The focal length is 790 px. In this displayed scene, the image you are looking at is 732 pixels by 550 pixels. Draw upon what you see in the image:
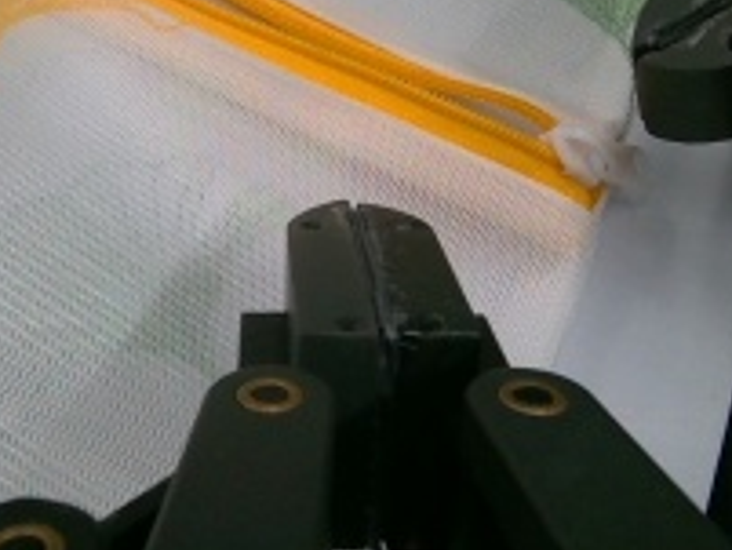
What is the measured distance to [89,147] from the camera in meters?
0.111

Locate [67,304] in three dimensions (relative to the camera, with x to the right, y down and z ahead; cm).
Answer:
(-3.9, 0.4, 9.9)

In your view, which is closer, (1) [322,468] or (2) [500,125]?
(1) [322,468]

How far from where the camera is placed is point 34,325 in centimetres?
9.7

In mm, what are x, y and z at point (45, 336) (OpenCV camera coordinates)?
(-41, 8, 96)

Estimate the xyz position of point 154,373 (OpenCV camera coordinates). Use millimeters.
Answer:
(-27, 13, 99)

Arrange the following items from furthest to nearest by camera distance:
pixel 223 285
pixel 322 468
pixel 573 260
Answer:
1. pixel 573 260
2. pixel 223 285
3. pixel 322 468

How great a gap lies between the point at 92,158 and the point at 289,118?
0.105ft

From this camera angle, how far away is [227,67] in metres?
0.126

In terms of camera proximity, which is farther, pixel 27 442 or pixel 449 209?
pixel 449 209

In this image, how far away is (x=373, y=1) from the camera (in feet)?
0.473

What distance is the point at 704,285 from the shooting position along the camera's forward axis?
5.49 inches

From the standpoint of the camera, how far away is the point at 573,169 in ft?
0.444

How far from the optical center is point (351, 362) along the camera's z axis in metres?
0.067

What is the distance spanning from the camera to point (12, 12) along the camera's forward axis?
11.7 centimetres

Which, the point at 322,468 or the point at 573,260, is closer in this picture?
the point at 322,468

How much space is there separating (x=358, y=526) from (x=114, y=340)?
0.044 meters

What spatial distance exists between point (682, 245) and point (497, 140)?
0.037 meters

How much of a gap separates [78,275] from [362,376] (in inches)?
2.03

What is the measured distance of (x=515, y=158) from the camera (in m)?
0.135

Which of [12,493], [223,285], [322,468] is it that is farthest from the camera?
[223,285]

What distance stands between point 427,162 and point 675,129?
3.6 centimetres
